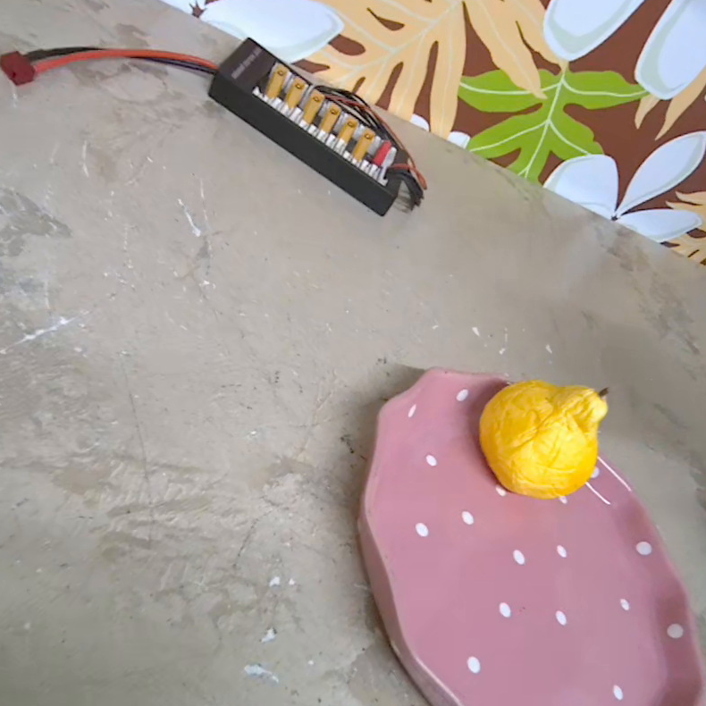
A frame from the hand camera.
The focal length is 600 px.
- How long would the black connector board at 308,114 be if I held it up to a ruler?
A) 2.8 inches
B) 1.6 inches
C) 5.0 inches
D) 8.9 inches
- C) 5.0 inches
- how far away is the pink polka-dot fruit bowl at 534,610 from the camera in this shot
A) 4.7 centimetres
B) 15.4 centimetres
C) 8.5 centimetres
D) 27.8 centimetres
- D) 27.8 centimetres
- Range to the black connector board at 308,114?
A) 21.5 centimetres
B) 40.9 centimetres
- B) 40.9 centimetres
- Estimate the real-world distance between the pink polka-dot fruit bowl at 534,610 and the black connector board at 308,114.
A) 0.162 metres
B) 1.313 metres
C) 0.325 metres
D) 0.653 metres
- C) 0.325 metres
